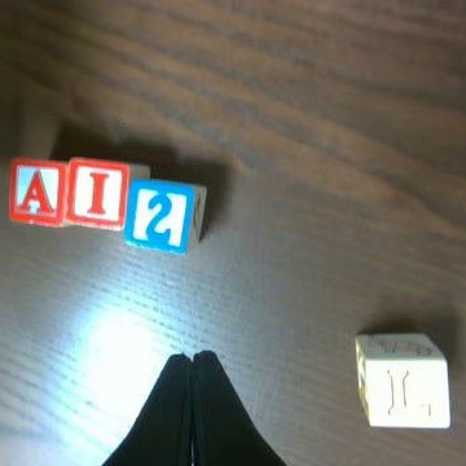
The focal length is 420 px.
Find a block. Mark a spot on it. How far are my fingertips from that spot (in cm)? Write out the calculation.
Where the fingertips would meet: pixel (185, 385), depth: about 9.5 cm
Block: pixel (401, 361), depth: about 16.8 cm
Ahead = object depth - fingertip depth = 16.8 - 9.5 = 7.3 cm
Right of the fingertips: about 8.7 cm
Down from the fingertips: about 1.8 cm
Straight-line distance = sqrt(ahead^2 + right^2 + down^2) = sqrt(7.3^2 + 8.7^2 + 1.8^2) = 11.5 cm
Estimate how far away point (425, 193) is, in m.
0.186
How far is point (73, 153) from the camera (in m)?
0.225
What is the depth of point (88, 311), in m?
0.233
